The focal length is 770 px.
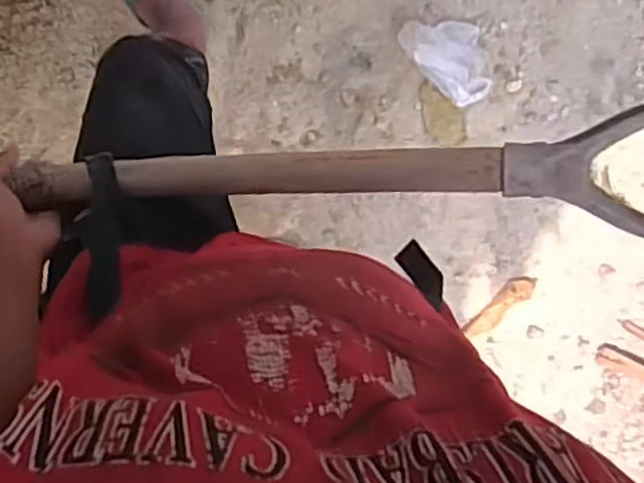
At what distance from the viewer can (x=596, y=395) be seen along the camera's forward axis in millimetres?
1621

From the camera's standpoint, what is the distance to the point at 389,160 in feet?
2.080

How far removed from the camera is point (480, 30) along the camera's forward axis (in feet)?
4.722

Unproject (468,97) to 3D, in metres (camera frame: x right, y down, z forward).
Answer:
(0.265, -0.264, 1.434)

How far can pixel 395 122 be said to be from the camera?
1.448 metres

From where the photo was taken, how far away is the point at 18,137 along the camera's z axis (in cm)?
124.7

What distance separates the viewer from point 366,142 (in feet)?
4.701

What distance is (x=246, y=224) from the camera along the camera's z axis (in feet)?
4.560

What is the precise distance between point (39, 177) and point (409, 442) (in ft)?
1.639

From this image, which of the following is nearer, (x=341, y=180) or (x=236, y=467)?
(x=236, y=467)

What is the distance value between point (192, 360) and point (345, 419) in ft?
0.274

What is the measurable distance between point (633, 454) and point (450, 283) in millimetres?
531

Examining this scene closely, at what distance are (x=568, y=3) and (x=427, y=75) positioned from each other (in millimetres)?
297

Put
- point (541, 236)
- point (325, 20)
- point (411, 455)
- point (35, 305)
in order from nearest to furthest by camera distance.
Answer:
point (411, 455)
point (35, 305)
point (325, 20)
point (541, 236)

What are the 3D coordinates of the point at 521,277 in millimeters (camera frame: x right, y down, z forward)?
(384, 68, 1555)

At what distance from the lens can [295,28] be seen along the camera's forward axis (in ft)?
4.504

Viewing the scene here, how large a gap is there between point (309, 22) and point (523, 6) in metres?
0.397

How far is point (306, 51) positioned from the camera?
1.385 m

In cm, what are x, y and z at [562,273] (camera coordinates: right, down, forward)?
(46.5, 6.0, 156.0)

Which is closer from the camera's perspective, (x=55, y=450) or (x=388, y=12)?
(x=55, y=450)

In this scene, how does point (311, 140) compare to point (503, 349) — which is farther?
point (503, 349)

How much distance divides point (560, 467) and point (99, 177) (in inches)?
19.04

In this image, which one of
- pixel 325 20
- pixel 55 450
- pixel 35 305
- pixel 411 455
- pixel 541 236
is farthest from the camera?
pixel 541 236
